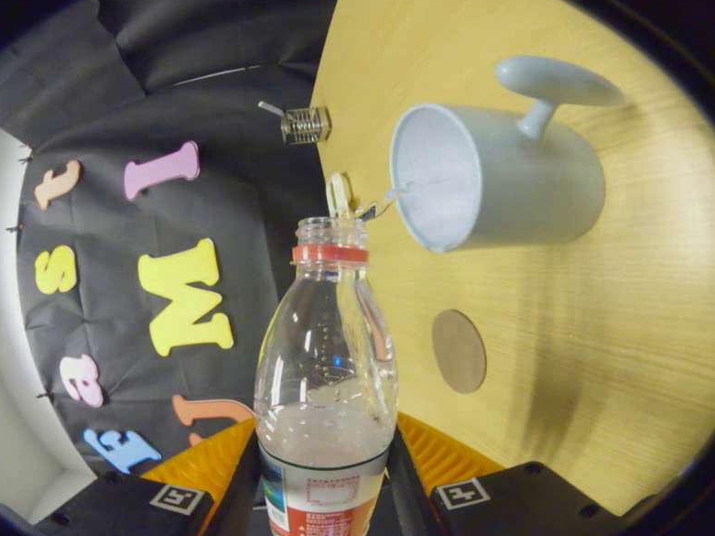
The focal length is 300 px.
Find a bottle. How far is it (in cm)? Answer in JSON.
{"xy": [325, 388], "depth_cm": 10.0}
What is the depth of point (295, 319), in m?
0.11
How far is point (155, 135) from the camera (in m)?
0.75
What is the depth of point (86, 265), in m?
0.80
